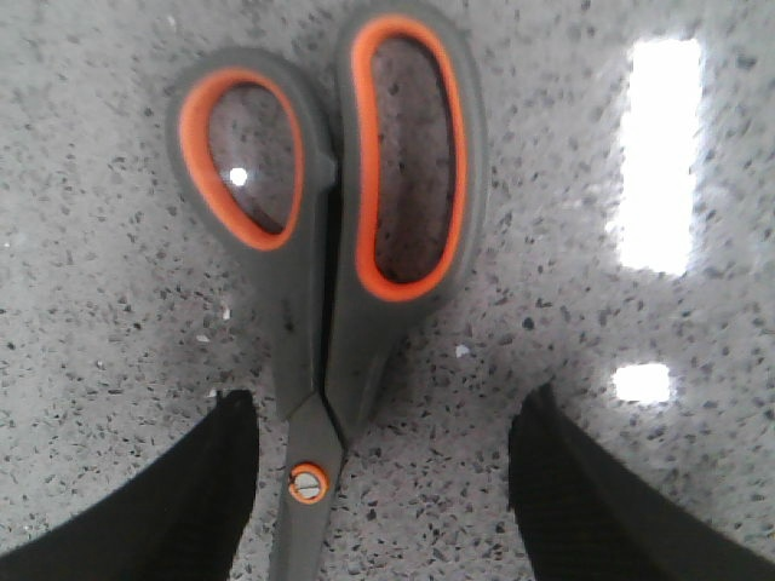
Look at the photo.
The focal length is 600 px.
Query: Do I correct left or right to get aligned with the scissors? Return JSON.
Result: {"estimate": "left"}
Query: Give me the range from the camera to the scissors. Answer in inches. Return JSON.
Result: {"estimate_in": 6}
